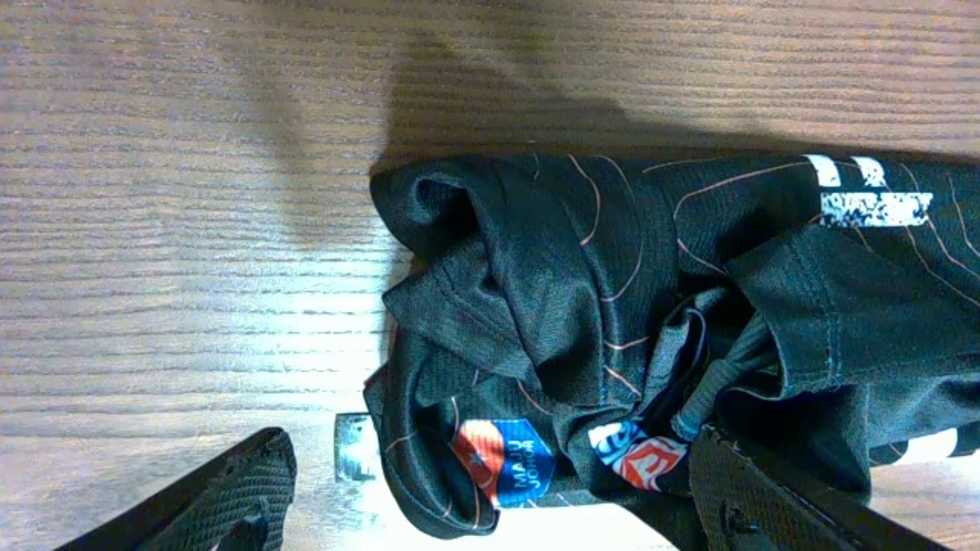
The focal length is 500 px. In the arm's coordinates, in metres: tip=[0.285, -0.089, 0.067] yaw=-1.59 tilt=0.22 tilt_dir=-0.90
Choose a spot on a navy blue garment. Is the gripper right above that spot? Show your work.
Navy blue garment: at (648, 297)
Going straight down, the gripper lands at: (460, 343)
Error right in the image ≈ 0.049 m
Error up in the image ≈ 0.016 m
Image right, in the arm's axes = (cos(yaw), sin(yaw)) = (cos(-1.59), sin(-1.59)) = (-0.019, -1.000)
Image up, in the arm's axes = (-sin(yaw), cos(yaw)) = (1.000, -0.019)
Move = error right × image right + error up × image up = 0.049 × (-0.019, -1.000) + 0.016 × (1.000, -0.019) = (0.015, -0.049) m
Target = tip + move = (0.285, -0.089) + (0.015, -0.049) = (0.300, -0.138) m
Distance to move = √(0.015² + (-0.049)²) = 0.051 m
Lined up (within 0.02 m)? 0.051 ≥ 0.02, so no
